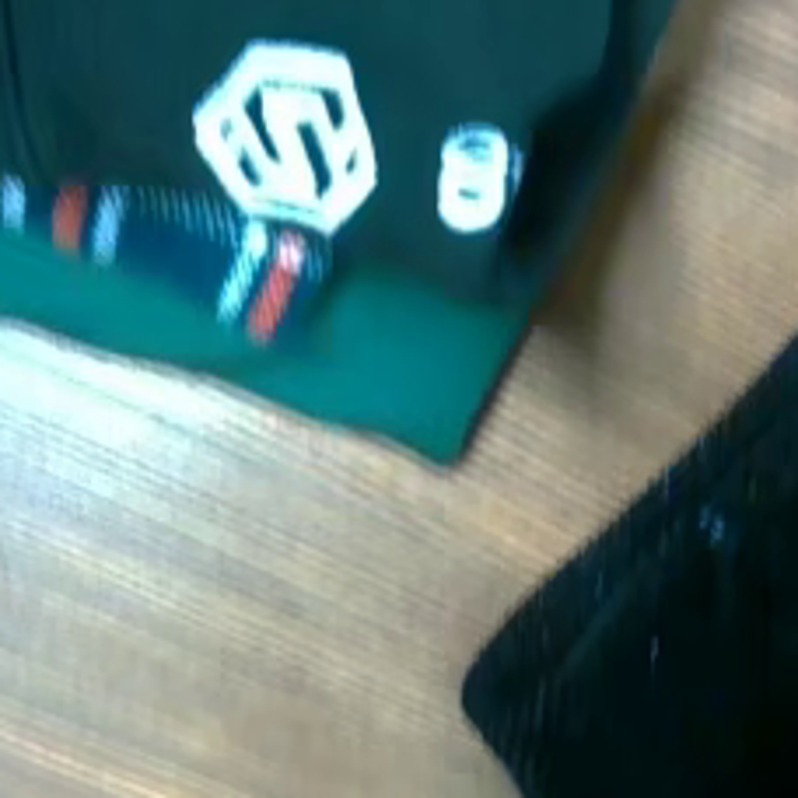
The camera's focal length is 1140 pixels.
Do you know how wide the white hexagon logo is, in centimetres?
2.2 cm.
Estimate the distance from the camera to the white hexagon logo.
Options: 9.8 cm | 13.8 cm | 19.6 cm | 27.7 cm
13.8 cm
